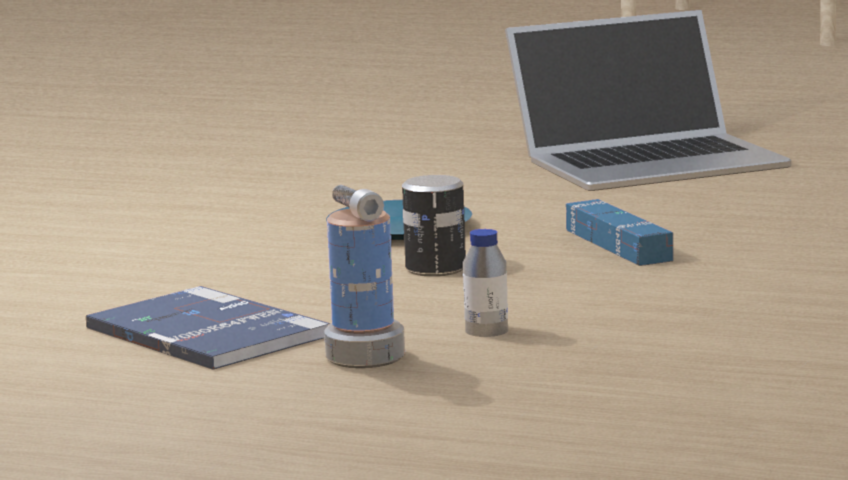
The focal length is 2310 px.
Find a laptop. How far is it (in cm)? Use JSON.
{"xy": [626, 102], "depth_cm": 342.0}
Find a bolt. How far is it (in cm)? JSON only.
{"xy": [359, 202], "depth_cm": 237.6}
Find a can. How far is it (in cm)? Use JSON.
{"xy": [365, 347], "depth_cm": 241.3}
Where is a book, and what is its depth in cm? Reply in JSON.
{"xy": [207, 327], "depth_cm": 253.9}
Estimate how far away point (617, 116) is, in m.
3.411
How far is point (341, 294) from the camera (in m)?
2.415
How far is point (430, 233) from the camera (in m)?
2.751
